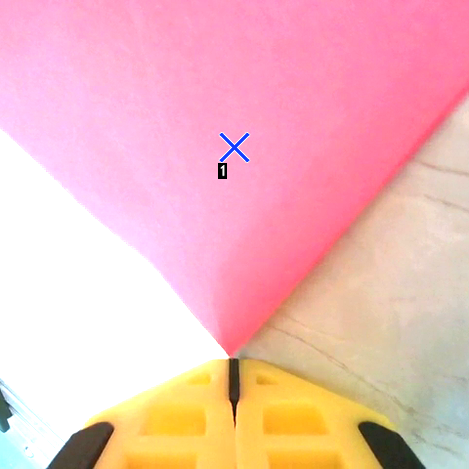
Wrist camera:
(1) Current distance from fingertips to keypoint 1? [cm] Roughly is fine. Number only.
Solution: 6
